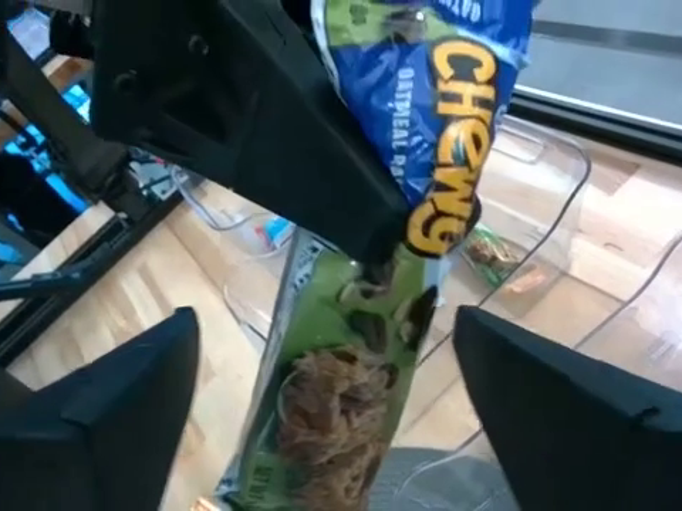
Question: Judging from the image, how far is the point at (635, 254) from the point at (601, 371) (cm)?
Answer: roughly 35.1 cm

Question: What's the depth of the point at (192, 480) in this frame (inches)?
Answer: It's about 16.0 in away.

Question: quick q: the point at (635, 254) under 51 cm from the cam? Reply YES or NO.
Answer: YES

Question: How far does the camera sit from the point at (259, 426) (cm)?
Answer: I'd estimate 8.8 cm.

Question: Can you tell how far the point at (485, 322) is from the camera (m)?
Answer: It's roughly 0.105 m from the lens.

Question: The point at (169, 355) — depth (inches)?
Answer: About 3.2 in.

